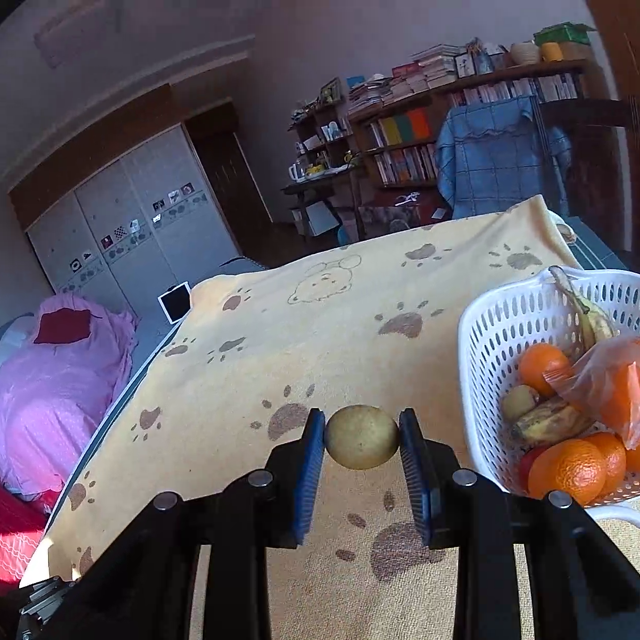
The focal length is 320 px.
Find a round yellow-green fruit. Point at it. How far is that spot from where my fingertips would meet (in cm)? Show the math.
Where the fingertips would meet: pixel (361, 427), depth ≈ 12.9 cm
Round yellow-green fruit: pixel (361, 435), depth ≈ 11.4 cm
Forward = object depth − fingertip depth = 11.4 − 12.9 = -1.5 cm
Right of the fingertips ≈ 0.0 cm
Down from the fingertips ≈ -0.1 cm
Distance = √(forward² + right² + down²) = √((-1.5)² + 0.0² + (-0.1)²) = 1.5 cm
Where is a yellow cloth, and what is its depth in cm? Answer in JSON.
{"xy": [329, 330], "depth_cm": 36.1}
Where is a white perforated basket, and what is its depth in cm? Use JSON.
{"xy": [513, 316], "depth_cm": 21.2}
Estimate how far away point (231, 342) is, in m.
0.428
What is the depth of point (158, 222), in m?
3.028
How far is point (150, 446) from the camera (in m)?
0.313
